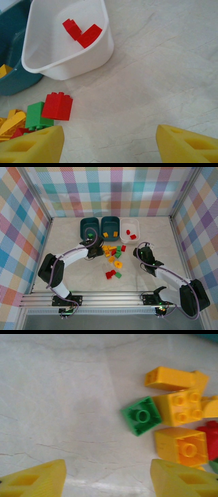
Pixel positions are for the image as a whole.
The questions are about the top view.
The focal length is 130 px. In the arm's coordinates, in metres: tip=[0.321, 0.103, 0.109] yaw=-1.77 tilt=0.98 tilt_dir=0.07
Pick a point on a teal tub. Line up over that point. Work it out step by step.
Teal tub: pixel (15, 76)
Where the gripper would land: (137, 139)
Gap right in the image ≈ -0.200 m
Gap up in the image ≈ 0.110 m
Image right, in the arm's axes = (cos(yaw), sin(yaw)) = (cos(-1.77), sin(-1.77)) = (-0.198, -0.980)
Image up, in the arm's axes = (-sin(yaw), cos(yaw)) = (0.980, -0.198)
Move = gap right * image right + gap up * image up = -0.200 * (-0.198, -0.980) + 0.110 * (0.980, -0.198) = (0.147, 0.174) m
New position = tip + move = (0.321, 0.103) + (0.147, 0.174) = (0.468, 0.277) m
Distance to move = sqrt(0.147^2 + 0.174^2) = 0.228 m
Lined up to begin with (within 0.02 m)? 0.228 >= 0.02, so no
